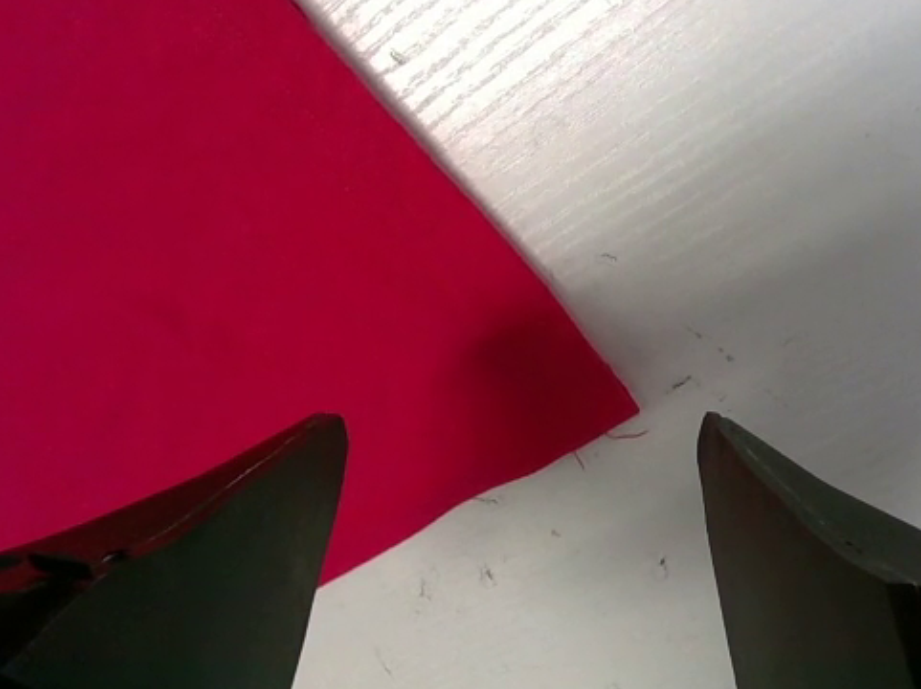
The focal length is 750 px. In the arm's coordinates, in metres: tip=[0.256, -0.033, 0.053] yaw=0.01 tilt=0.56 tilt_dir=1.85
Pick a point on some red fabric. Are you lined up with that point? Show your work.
Red fabric: pixel (200, 249)
Where the gripper would land: (556, 359)
Gap right in the image ≈ -0.094 m
Gap up in the image ≈ 0.025 m
Image right, in the arm's axes = (cos(yaw), sin(yaw)) = (cos(0.01), sin(0.01)) = (1.000, 0.010)
Image up, in the arm's axes = (-sin(yaw), cos(yaw)) = (-0.010, 1.000)
Move = gap right × image right + gap up × image up = -0.094 × (1.000, 0.010) + 0.025 × (-0.010, 1.000) = (-0.094, 0.024) m
New position = tip + move = (0.256, -0.033) + (-0.094, 0.024) = (0.162, -0.009) m
Length of the move = √((-0.094)² + 0.024²) = 0.097 m
Lined up (within 0.02 m)? 0.097 ≥ 0.02, so no
